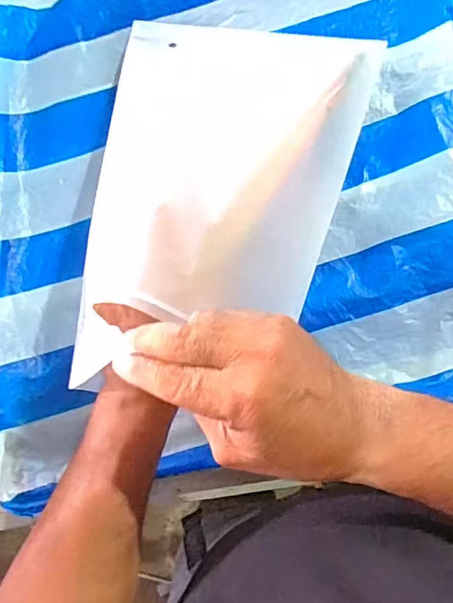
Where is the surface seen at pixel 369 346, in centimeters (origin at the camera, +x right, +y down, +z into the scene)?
(12.9, 4.1, 47.3)

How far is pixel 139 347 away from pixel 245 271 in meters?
0.11

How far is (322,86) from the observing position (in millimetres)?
443

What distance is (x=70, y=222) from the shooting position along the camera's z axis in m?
0.52

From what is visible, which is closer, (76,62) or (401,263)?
(401,263)

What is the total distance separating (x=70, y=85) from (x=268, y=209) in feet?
0.88

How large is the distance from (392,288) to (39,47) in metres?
0.42

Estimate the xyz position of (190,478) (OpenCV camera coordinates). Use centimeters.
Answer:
(-3.4, 16.8, 49.7)

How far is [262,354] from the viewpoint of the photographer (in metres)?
0.27

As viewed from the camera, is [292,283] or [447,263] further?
[447,263]

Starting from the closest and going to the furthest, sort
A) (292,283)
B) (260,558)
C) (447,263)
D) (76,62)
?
(260,558), (292,283), (447,263), (76,62)

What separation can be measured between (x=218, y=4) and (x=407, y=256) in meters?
0.31

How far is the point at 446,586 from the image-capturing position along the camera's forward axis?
24.1 cm

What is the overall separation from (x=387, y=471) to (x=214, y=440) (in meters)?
0.10

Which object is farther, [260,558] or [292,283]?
[292,283]

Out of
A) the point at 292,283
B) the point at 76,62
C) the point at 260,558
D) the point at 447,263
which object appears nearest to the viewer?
the point at 260,558

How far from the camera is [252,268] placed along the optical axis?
379 millimetres

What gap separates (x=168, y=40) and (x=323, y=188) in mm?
225

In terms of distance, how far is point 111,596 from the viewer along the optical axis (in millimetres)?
334

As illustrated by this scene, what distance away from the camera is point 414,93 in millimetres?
490

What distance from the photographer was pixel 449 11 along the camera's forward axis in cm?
49.1

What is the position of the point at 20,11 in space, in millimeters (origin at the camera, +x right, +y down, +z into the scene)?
(-207, -292, 521)

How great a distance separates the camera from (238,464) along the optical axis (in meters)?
0.29
